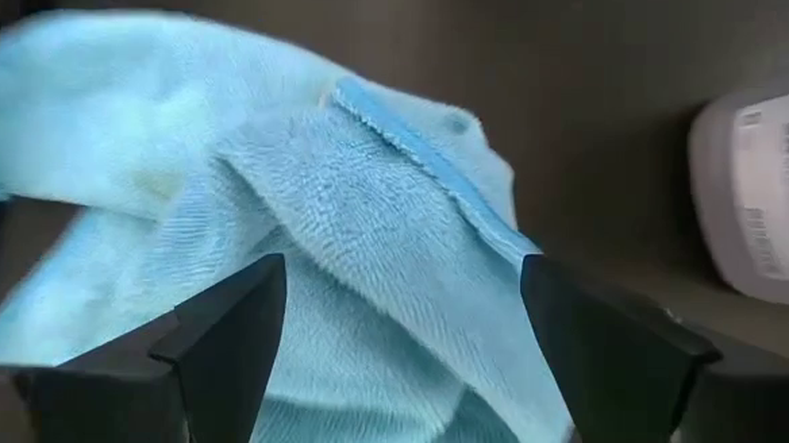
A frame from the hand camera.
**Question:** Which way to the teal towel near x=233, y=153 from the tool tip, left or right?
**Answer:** The teal towel near x=233, y=153? left.

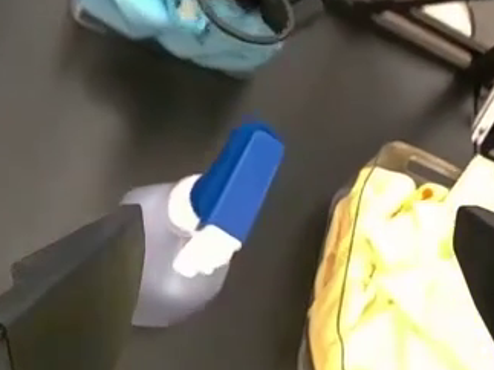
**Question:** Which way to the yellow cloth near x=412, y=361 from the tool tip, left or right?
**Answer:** The yellow cloth near x=412, y=361? right.

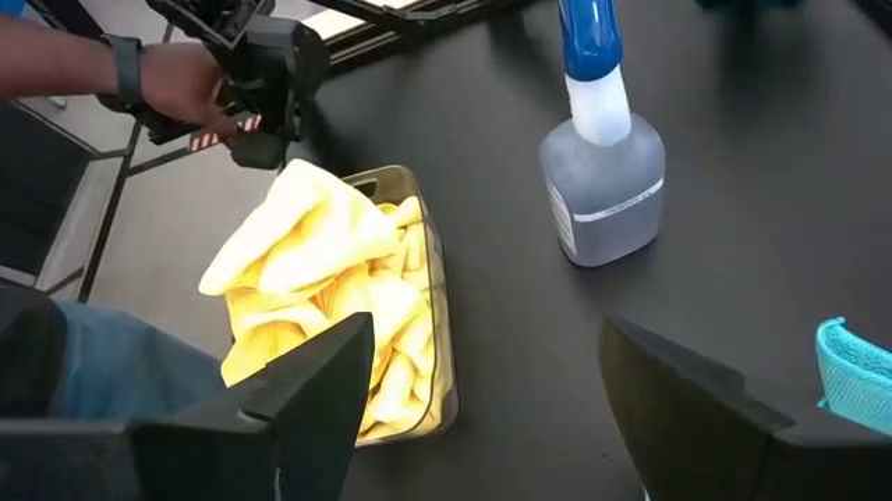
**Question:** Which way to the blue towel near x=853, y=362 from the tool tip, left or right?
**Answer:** The blue towel near x=853, y=362? right.

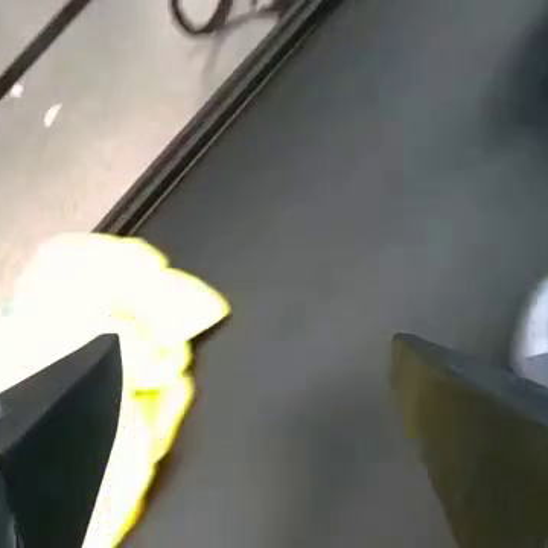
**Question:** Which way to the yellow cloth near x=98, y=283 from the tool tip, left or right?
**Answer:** The yellow cloth near x=98, y=283? left.

